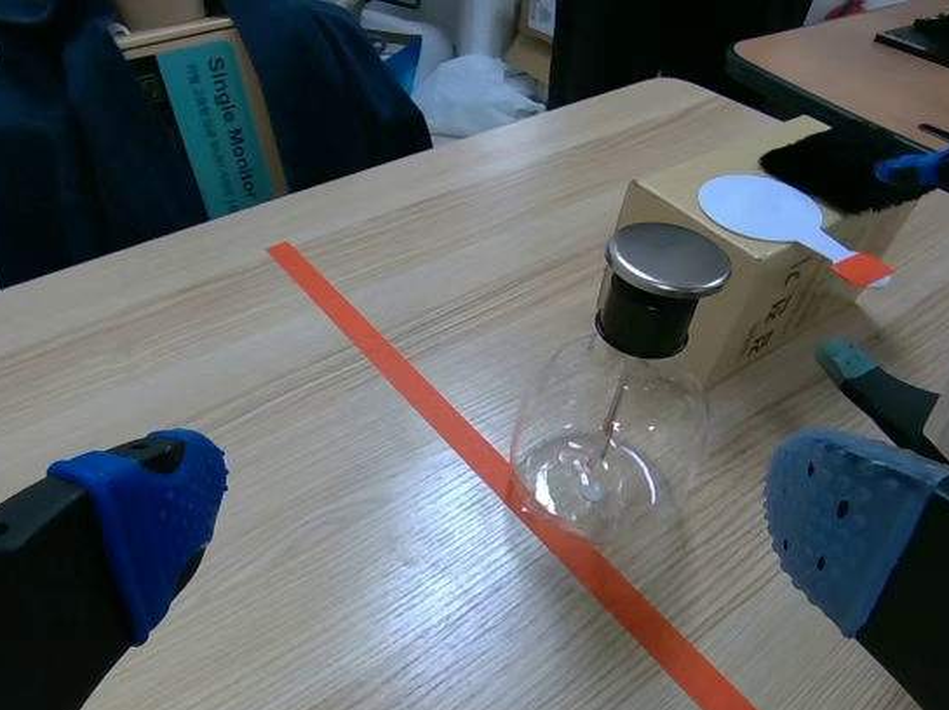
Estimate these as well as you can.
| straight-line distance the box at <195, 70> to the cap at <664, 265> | 19 inches |
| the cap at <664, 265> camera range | 10 inches |
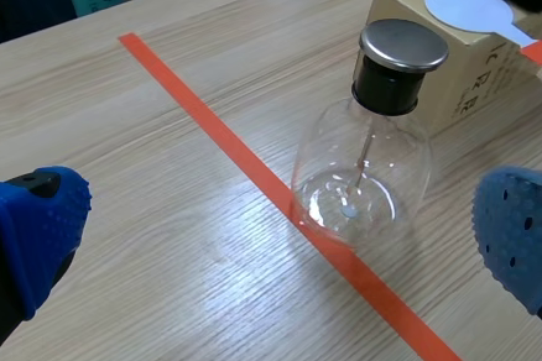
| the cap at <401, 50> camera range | 10 inches |
